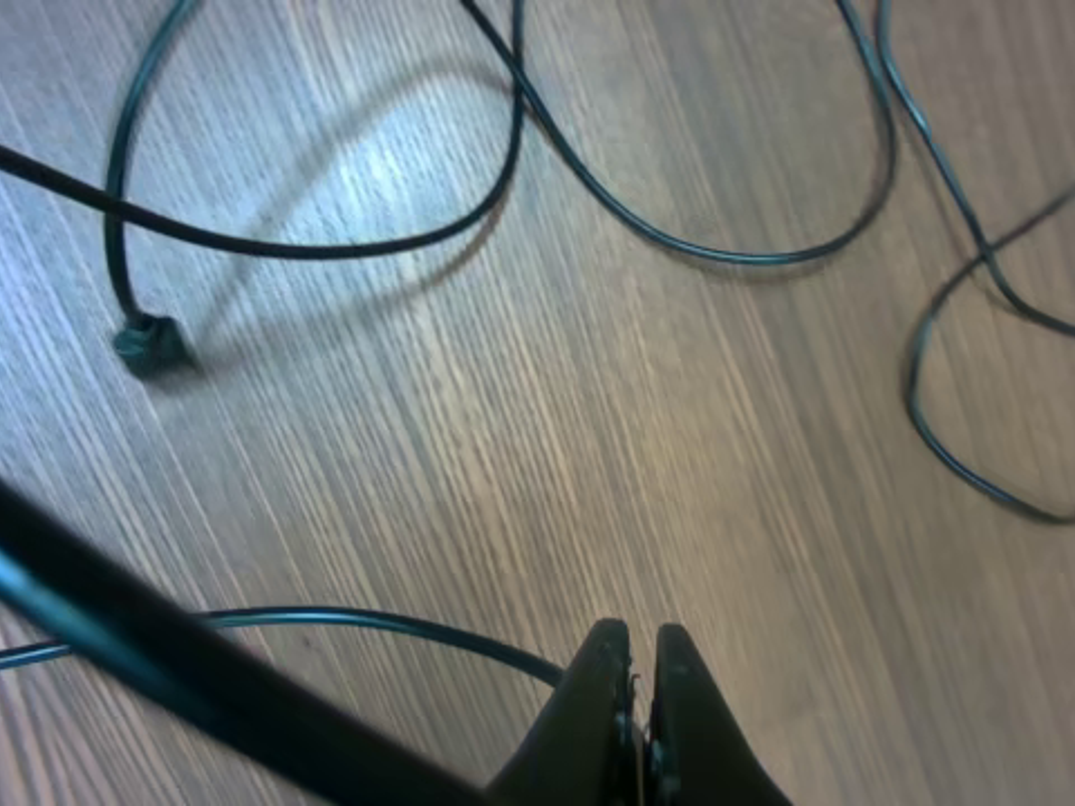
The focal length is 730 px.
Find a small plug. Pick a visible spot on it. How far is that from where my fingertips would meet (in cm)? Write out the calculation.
Where the fingertips would meet: at (640, 662), depth ≈ 9.5 cm
Small plug: at (148, 345), depth ≈ 20.1 cm
Forward = object depth − fingertip depth = 20.1 − 9.5 = 10.6 cm
Right of the fingertips ≈ -13.8 cm
Down from the fingertips ≈ -5.0 cm
Distance = √(forward² + right² + down²) = √(10.6² + (-13.8)² + (-5.0)²) = 18.1 cm
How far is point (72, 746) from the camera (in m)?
0.200
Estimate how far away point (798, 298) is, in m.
0.270
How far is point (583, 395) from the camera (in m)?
0.244
